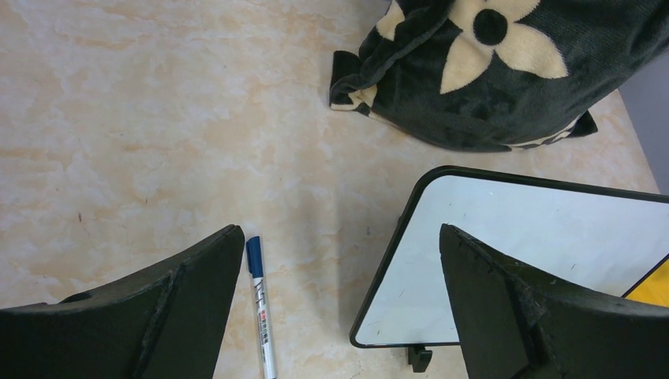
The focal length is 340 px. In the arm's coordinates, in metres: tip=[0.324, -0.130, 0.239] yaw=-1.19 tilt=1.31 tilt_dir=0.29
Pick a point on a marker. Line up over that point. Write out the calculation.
Marker: at (254, 254)
Going straight down, the gripper lands at: (271, 295)
Gap right in the image ≈ -0.022 m
Gap up in the image ≈ 0.038 m
Image right, in the arm's axes = (cos(yaw), sin(yaw)) = (cos(-1.19), sin(-1.19)) = (0.372, -0.928)
Image up, in the arm's axes = (-sin(yaw), cos(yaw)) = (0.928, 0.372)
Move = gap right × image right + gap up × image up = -0.022 × (0.372, -0.928) + 0.038 × (0.928, 0.372) = (0.027, 0.035) m
Goal = tip + move = (0.324, -0.130) + (0.027, 0.035) = (0.351, -0.095) m
Distance to move = √(0.027² + 0.035²) = 0.044 m
Lined up to begin with (within 0.02 m)? 0.044 ≥ 0.02, so no
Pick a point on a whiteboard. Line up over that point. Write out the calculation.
Whiteboard: at (591, 237)
Going straight down, the gripper lands at: (271, 295)
Gap right in the image ≈ 0.260 m
Gap up in the image ≈ 0.042 m
Image right, in the arm's axes = (cos(yaw), sin(yaw)) = (cos(-1.19), sin(-1.19)) = (0.372, -0.928)
Image up, in the arm's axes = (-sin(yaw), cos(yaw)) = (0.928, 0.372)
Move = gap right × image right + gap up × image up = 0.260 × (0.372, -0.928) + 0.042 × (0.928, 0.372) = (0.136, -0.226) m
Goal = tip + move = (0.324, -0.130) + (0.136, -0.226) = (0.460, -0.356) m
Distance to move = √(0.136² + (-0.226)²) = 0.264 m
Lined up to begin with (within 0.02 m)? 0.264 ≥ 0.02, so no
